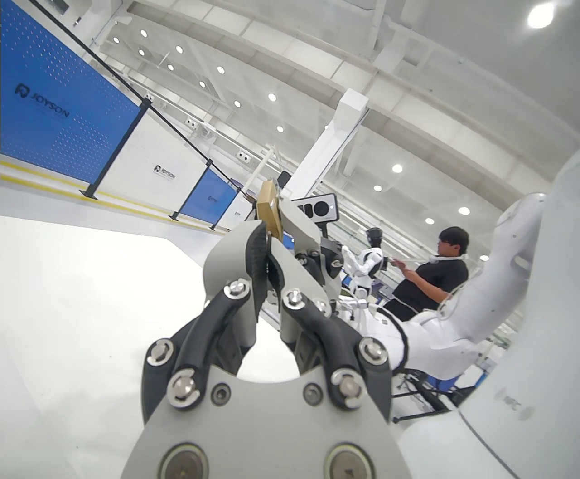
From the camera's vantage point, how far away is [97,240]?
1.517 feet

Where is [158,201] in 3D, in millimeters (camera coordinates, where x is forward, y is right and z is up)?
(3001, -1617, 573)

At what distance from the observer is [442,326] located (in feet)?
1.313

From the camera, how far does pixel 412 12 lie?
164.98 inches

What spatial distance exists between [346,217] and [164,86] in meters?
7.668

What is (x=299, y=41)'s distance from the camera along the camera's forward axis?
5574 mm

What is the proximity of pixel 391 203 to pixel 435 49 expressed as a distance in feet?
13.724

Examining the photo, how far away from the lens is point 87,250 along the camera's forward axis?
411 mm

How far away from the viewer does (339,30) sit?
5.328 meters

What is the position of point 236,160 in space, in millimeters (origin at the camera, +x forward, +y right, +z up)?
(6964, -1213, 2621)

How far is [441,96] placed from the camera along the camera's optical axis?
16.849ft

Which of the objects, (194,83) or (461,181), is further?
(194,83)

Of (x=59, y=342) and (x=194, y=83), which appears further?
(x=194, y=83)

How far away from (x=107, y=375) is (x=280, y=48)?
25.012ft

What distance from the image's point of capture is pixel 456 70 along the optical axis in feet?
15.096

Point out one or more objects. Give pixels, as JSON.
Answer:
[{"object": "small brass key", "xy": [269, 209]}]

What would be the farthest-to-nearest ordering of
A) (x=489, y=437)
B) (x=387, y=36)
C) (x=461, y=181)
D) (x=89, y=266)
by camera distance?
1. (x=461, y=181)
2. (x=387, y=36)
3. (x=89, y=266)
4. (x=489, y=437)

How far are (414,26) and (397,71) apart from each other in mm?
978
